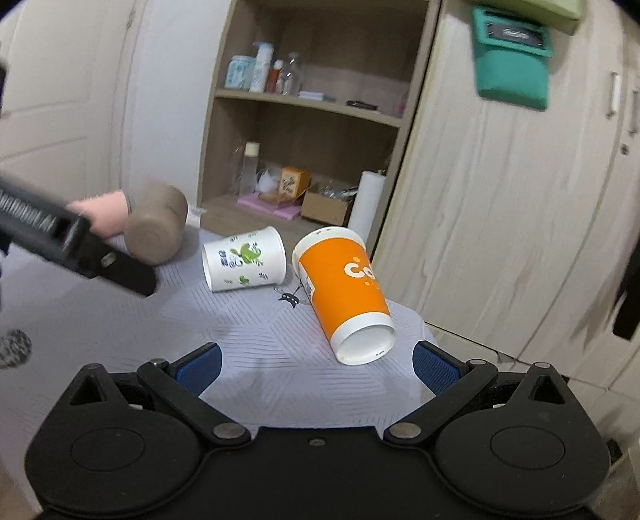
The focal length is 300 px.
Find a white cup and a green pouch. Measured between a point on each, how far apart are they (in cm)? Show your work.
White cup: at (244, 264), depth ≈ 28.3 cm
Green pouch: at (510, 76), depth ≈ 31.1 cm
Offset across the image ≈ 47.6 cm
Depth offset = 31.1 - 28.3 = 2.8 cm
Straight-line distance = √(offset across the image² + depth offset²) = √(47.6² + 2.8²) = 47.7 cm
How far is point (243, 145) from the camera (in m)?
0.78
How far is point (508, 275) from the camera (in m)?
0.47
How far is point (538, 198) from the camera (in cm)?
39.6
